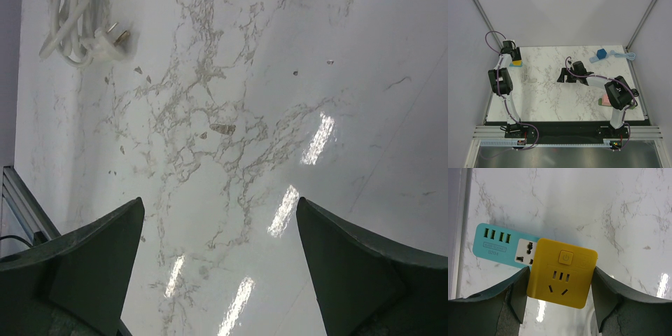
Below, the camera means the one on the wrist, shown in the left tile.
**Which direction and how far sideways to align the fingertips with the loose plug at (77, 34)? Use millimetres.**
left: 183

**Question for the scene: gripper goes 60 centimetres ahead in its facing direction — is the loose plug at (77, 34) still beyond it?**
No.

